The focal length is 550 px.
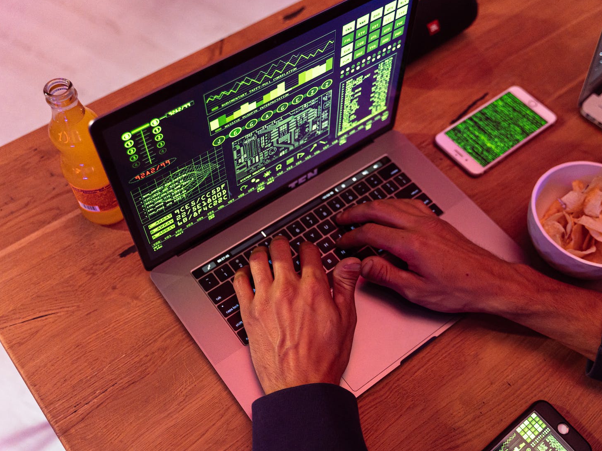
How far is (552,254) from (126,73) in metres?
1.70

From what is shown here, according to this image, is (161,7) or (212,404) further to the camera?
(161,7)

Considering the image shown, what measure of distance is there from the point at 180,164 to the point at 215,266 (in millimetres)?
199

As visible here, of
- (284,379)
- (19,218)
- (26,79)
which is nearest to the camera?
(284,379)

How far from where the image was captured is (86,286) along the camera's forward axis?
92cm

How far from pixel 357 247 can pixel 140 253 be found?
13.5 inches

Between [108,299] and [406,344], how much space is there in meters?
0.48

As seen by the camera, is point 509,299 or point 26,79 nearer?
point 509,299

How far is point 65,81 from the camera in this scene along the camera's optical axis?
822 millimetres

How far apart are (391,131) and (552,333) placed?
467 mm

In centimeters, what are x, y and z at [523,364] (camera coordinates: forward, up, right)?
(85, -22, 35)

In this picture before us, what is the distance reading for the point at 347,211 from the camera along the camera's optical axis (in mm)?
927

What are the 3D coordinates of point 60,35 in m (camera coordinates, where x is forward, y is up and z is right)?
(2.13, 0.71, -0.89)

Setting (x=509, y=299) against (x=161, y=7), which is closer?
(x=509, y=299)

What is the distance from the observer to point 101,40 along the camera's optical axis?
6.95 ft

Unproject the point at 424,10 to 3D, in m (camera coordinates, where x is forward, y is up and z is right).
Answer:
(1.13, 0.45, 0.26)

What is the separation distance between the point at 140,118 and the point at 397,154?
20.2 inches

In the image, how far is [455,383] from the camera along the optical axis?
0.84 metres

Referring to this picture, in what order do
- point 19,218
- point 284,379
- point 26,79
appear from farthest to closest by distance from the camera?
1. point 26,79
2. point 19,218
3. point 284,379

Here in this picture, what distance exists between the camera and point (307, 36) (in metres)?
0.74

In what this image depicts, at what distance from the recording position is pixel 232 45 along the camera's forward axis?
117 centimetres

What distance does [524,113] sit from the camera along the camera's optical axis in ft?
3.63

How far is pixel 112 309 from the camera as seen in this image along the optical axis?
0.90 metres
